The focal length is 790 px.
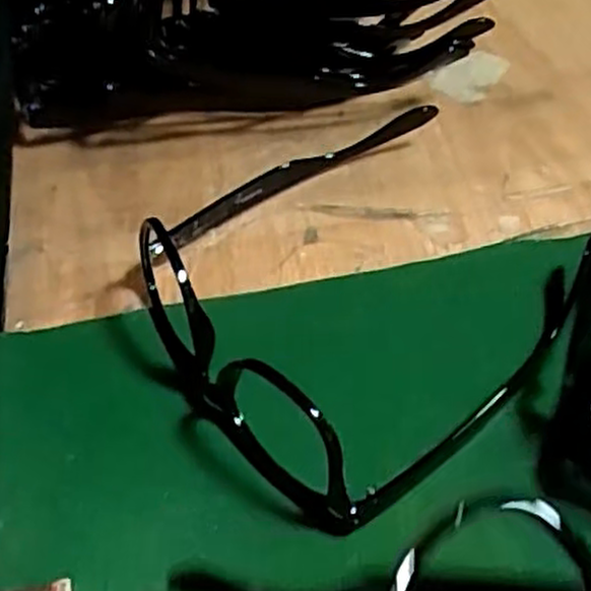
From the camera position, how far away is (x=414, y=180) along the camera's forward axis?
1.198ft

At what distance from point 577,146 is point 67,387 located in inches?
10.05

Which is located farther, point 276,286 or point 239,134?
point 239,134

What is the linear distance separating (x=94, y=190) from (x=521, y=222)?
19.8 centimetres

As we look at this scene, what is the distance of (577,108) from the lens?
1.276 feet

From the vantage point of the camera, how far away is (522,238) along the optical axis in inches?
13.49

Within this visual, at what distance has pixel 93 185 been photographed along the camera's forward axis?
1.242 ft

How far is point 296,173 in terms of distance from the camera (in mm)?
364

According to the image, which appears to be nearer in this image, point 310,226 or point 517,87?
point 310,226

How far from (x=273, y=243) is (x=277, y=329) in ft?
0.170

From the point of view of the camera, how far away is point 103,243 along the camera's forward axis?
1.183 ft

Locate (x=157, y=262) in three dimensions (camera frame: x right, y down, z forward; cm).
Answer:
(-6.0, -1.5, 34.9)

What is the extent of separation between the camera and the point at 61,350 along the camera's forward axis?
326 mm

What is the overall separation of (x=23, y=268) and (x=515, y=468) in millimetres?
224

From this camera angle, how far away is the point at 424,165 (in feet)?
1.216

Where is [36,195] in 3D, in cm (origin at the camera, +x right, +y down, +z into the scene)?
(-12.2, -4.7, 37.8)

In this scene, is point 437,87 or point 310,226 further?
point 437,87

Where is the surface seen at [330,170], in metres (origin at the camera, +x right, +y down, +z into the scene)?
(0.017, -0.059, 0.373)

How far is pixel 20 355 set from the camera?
1.063 ft

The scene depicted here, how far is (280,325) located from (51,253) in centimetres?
11.4
